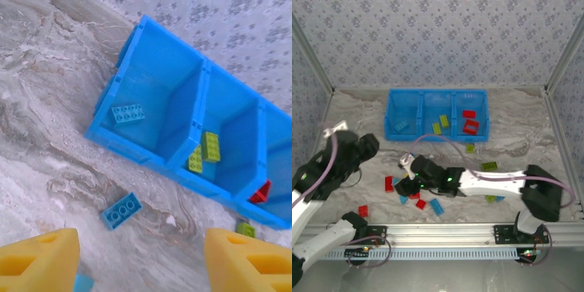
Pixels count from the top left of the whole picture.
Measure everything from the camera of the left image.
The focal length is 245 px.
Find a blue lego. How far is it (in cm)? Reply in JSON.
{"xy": [120, 210], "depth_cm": 39.4}
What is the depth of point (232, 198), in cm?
45.3
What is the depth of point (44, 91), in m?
0.42
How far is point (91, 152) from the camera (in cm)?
42.1
